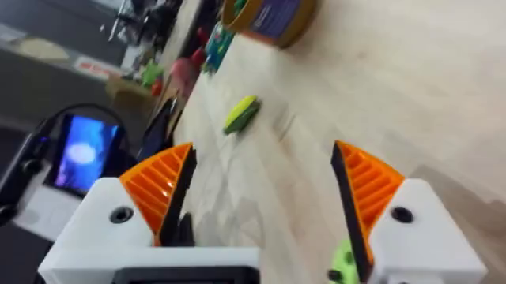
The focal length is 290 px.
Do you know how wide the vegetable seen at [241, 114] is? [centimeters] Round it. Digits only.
4

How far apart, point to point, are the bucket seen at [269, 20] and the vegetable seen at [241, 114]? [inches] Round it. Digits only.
6

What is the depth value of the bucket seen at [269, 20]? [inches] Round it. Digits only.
17

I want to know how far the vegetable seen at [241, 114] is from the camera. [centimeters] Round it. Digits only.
50

